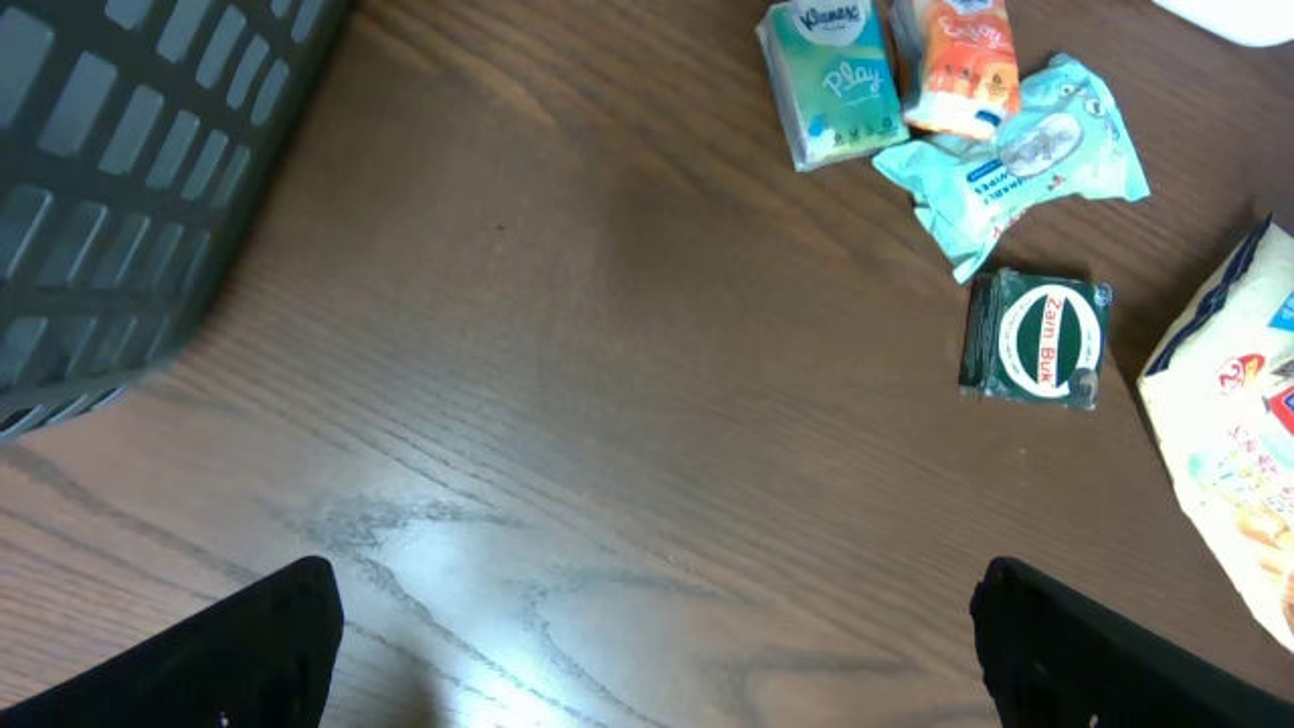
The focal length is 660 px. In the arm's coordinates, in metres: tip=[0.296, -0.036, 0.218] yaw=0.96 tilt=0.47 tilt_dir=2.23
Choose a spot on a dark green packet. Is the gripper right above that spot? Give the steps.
Dark green packet: pixel (1040, 314)
Going straight down, the gripper lands at: (581, 429)
Gap right in the picture ≈ 0.223 m
Gap up in the picture ≈ 0.058 m
Picture right, in the arm's axes = (cos(yaw), sin(yaw)) = (cos(0.96), sin(0.96)) = (0.574, 0.819)
Picture up, in the arm's axes = (-sin(yaw), cos(yaw)) = (-0.819, 0.574)
Move = gap right × picture right + gap up × picture up = 0.223 × (0.574, 0.819) + 0.058 × (-0.819, 0.574) = (0.081, 0.216) m
Goal = tip + move = (0.296, -0.036) + (0.081, 0.216) = (0.377, 0.180) m
Distance to move = √(0.081² + 0.216²) = 0.231 m
Lined up (within 0.02 m)? 0.231 ≥ 0.02, so no
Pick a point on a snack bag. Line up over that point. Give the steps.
Snack bag: pixel (1062, 152)
Going straight down, the gripper lands at: (581, 429)
Gap right in the picture ≈ 0.222 m
Gap up in the picture ≈ 0.132 m
Picture right, in the arm's axes = (cos(yaw), sin(yaw)) = (cos(0.96), sin(0.96)) = (0.574, 0.819)
Picture up, in the arm's axes = (-sin(yaw), cos(yaw)) = (-0.819, 0.574)
Move = gap right × picture right + gap up × picture up = 0.222 × (0.574, 0.819) + 0.132 × (-0.819, 0.574) = (0.019, 0.258) m
Goal = tip + move = (0.296, -0.036) + (0.019, 0.258) = (0.315, 0.222) m
Distance to move = √(0.019² + 0.258²) = 0.259 m
Lined up to begin with (within 0.02 m)? 0.259 ≥ 0.02, so no
